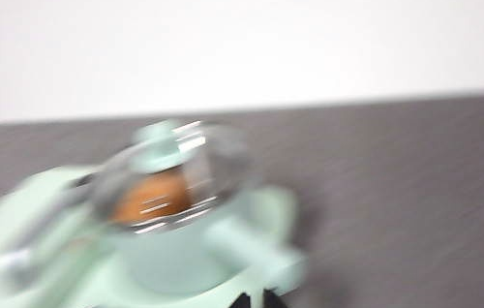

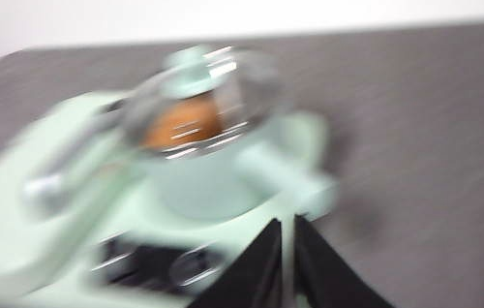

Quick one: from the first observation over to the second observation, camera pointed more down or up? down
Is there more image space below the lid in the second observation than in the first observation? yes
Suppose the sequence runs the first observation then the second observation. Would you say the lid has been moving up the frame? yes
